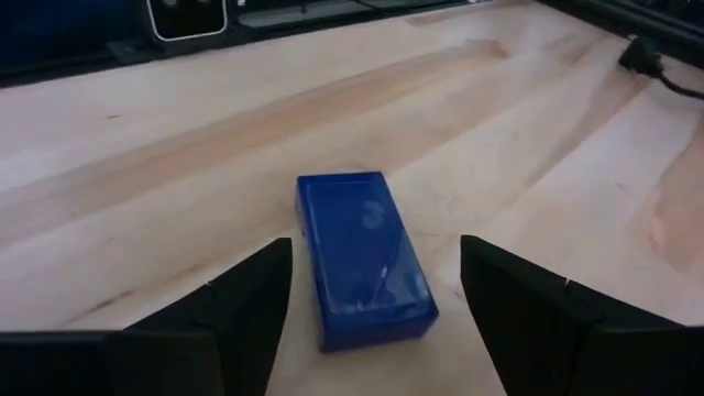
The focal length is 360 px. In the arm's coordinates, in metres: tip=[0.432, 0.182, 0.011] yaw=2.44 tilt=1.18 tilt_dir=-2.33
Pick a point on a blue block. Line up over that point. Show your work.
Blue block: pixel (375, 297)
Where the gripper would land: (383, 259)
Error right in the image ≈ -0.002 m
Error up in the image ≈ -0.013 m
Image right, in the arm's axes = (cos(yaw), sin(yaw)) = (cos(2.44), sin(2.44)) = (-0.764, 0.645)
Image up, in the arm's axes = (-sin(yaw), cos(yaw)) = (-0.645, -0.764)
Move = error right × image right + error up × image up = -0.002 × (-0.764, 0.645) + (-0.013) × (-0.645, -0.764) = (0.010, 0.009) m
Target = tip + move = (0.432, 0.182) + (0.010, 0.009) = (0.442, 0.191) m
Distance to move = √(0.010² + 0.009²) = 0.013 m
Already lined up (within 0.02 m)? 0.013 < 0.02, so yes
